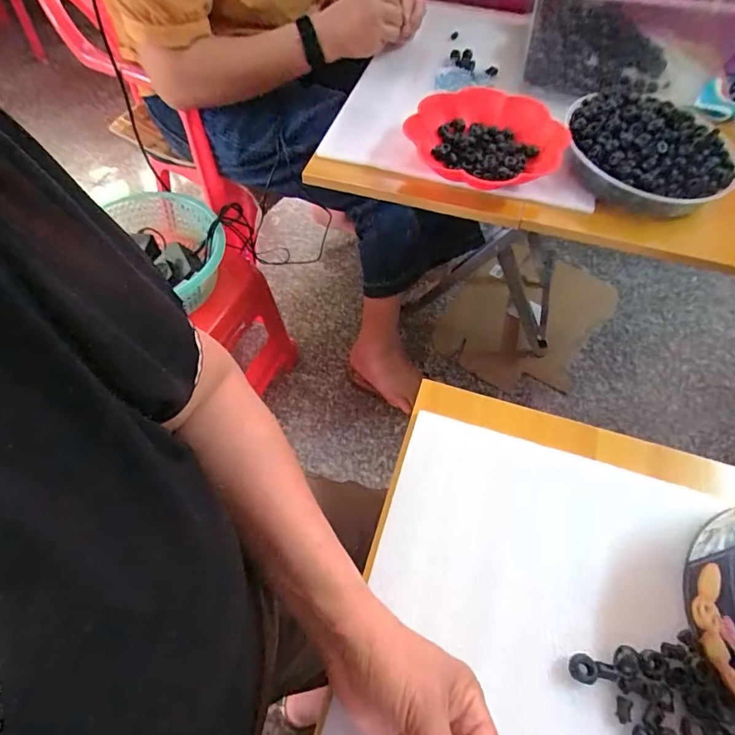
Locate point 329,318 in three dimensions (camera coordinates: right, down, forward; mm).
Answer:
(-94, -123, 1148)

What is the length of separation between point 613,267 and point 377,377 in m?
0.766

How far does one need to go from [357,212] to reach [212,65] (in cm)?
31.8

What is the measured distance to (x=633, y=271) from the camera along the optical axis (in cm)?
125.7

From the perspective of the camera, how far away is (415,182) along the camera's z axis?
64.4 centimetres

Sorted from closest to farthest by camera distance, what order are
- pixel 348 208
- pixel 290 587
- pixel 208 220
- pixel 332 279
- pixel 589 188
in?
pixel 290 587
pixel 589 188
pixel 208 220
pixel 348 208
pixel 332 279

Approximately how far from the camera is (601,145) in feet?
2.018

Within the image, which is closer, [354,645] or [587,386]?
[354,645]

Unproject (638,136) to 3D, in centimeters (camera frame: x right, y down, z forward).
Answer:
(35.3, -30.2, 60.4)

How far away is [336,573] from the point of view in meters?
0.306

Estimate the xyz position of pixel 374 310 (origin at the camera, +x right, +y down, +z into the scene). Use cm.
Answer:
(1.7, -14.1, 114.6)

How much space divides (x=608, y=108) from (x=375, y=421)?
657mm

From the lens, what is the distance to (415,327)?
1147 mm

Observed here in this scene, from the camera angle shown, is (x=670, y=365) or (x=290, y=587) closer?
(x=290, y=587)

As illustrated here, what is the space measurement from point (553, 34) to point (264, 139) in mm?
508

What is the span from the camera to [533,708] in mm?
312

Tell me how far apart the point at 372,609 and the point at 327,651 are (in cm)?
3.6

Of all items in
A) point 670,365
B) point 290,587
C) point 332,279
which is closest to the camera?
point 290,587

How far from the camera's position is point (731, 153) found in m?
0.620

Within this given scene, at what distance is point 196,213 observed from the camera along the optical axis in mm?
779

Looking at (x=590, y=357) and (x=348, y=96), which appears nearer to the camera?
(x=348, y=96)

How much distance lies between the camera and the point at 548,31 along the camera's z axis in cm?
74.6

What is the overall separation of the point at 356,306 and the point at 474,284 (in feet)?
1.141
